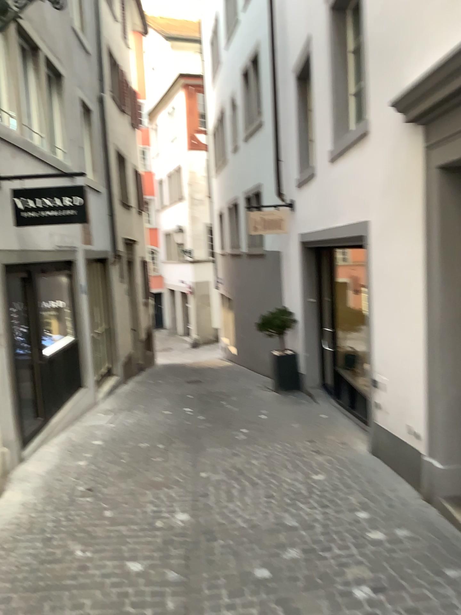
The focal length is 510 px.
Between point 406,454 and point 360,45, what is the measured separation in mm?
3579

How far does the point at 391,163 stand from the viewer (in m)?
4.10

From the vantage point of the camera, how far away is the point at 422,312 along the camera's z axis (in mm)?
3711

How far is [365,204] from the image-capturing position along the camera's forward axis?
4.65 meters

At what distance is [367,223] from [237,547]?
9.53ft

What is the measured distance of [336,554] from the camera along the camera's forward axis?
3.11 m

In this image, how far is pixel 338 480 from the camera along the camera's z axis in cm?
433

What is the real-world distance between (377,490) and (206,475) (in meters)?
1.51

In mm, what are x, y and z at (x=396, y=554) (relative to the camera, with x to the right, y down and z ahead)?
(981, 1483, 3059)

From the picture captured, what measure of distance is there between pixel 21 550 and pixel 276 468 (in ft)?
7.42

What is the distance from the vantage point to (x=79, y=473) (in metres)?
4.85

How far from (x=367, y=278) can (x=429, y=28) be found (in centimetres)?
214

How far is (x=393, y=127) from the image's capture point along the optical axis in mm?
4035

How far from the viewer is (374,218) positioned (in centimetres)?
446

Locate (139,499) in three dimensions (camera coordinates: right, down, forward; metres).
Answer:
(-0.75, 1.57, 4.17)

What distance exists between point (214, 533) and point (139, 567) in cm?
60

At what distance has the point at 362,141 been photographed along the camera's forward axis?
4629 millimetres

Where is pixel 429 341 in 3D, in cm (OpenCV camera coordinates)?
(140, 25, 363)
